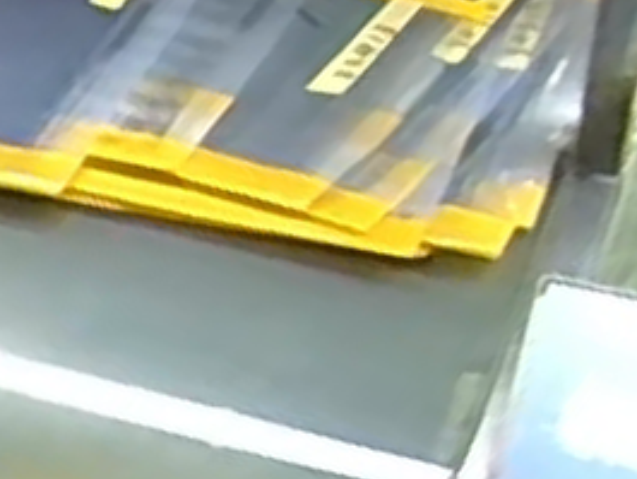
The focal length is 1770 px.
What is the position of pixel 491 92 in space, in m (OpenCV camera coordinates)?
(0.109, -0.093, 1.112)

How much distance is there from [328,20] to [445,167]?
208mm

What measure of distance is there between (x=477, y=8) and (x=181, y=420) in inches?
13.85

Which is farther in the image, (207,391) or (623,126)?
(207,391)

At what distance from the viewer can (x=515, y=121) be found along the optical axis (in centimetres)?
108.5

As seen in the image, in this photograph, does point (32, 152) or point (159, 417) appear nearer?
point (32, 152)

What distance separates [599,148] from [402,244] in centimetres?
16.7

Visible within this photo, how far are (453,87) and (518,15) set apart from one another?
107mm

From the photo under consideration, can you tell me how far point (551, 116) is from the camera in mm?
1098

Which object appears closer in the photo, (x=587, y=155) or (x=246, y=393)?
(x=587, y=155)

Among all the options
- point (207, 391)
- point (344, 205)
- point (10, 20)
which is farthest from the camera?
point (207, 391)

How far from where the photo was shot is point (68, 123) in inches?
40.23

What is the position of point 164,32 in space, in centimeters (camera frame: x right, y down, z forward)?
(-9.7, -13.1, 113.0)

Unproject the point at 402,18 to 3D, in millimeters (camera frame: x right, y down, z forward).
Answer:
(56, -147, 1171)

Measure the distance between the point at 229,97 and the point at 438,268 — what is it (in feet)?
0.659

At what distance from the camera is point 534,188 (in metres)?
1.019

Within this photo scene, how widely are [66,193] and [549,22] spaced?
0.371 m

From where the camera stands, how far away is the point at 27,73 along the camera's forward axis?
107.7 centimetres

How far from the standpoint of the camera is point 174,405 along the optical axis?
1240mm

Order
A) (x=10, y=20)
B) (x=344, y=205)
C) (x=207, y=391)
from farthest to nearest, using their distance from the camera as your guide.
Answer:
(x=207, y=391), (x=10, y=20), (x=344, y=205)

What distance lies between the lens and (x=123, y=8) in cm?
115.6

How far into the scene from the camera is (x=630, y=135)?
1068mm

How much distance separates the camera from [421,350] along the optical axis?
1.001 meters
